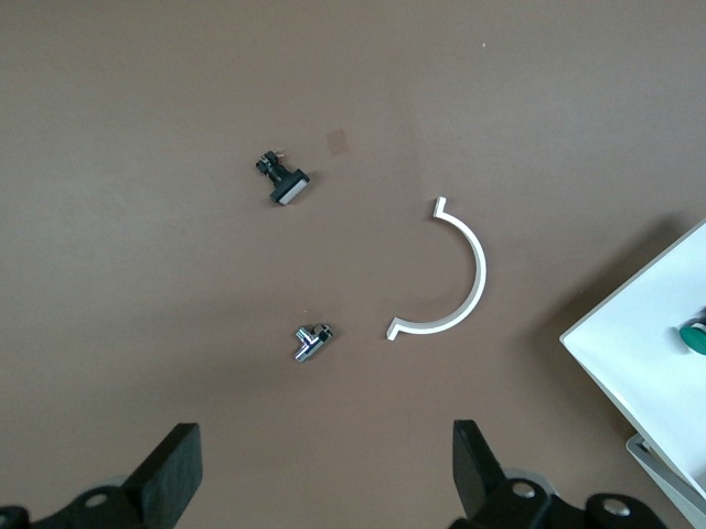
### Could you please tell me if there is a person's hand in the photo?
No, there isn't.

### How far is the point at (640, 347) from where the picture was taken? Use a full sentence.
In camera coordinates, the point at (640, 347) has a depth of 50.0 cm.

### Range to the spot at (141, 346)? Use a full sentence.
The spot at (141, 346) lies at roughly 58.2 cm from the camera.

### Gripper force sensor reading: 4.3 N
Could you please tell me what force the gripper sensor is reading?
4.3 N

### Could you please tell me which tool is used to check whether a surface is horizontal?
A spirit level

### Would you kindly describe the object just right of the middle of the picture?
It is a curved white piece shaped like an arc, with short bent ends.

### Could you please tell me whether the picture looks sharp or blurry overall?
The picture looks reasonably sharp overall, with clear object edges.

